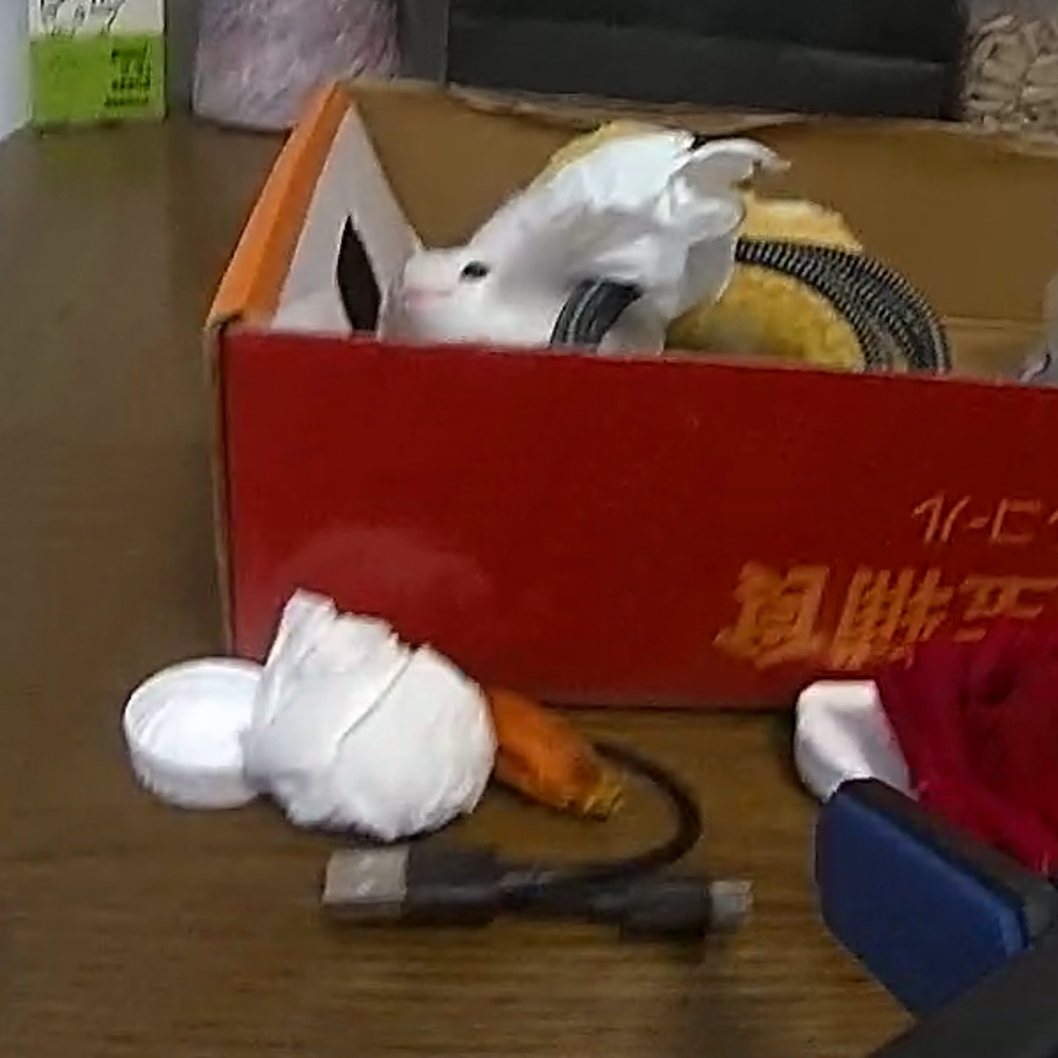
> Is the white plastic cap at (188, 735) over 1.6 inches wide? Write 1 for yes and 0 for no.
0
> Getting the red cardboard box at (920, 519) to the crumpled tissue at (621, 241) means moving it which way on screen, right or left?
left
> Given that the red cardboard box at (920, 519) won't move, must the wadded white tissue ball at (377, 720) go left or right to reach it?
right
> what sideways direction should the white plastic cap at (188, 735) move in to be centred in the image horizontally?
right
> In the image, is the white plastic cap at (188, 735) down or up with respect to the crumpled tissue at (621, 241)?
down
